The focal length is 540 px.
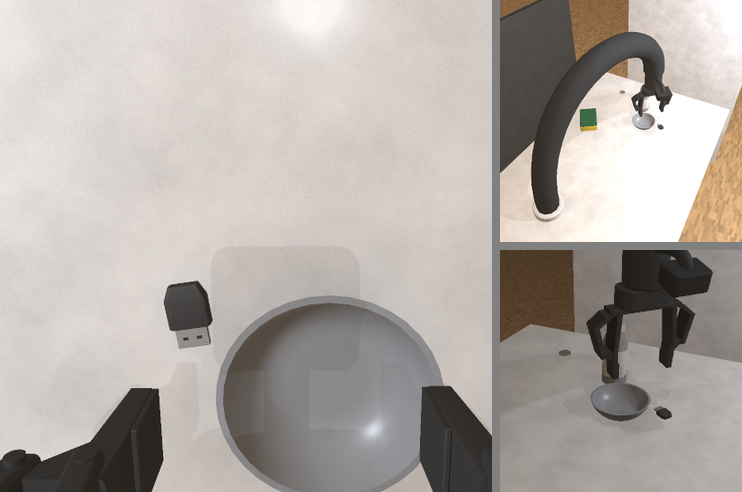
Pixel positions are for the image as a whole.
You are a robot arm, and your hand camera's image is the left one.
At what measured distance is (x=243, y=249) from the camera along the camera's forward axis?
231 mm

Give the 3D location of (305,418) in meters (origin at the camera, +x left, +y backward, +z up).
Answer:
(-0.027, -0.243, -0.078)

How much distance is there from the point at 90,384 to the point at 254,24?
17.4 centimetres

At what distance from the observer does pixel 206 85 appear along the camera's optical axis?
21.7 centimetres

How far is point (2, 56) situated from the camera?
0.22m

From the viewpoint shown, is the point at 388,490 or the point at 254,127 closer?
the point at 254,127

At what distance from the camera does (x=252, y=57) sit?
0.21m

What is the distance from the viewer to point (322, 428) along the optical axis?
0.24 m

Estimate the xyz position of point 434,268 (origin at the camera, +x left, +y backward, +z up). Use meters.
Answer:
(-0.079, -0.225, -0.009)

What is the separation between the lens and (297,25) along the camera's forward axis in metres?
0.21

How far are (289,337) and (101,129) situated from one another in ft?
0.39

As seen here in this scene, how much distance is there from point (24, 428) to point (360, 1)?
0.24 metres

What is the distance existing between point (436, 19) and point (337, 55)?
0.04m

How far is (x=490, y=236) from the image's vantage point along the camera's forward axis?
0.721ft

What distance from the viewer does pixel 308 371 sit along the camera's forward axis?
23.7 cm
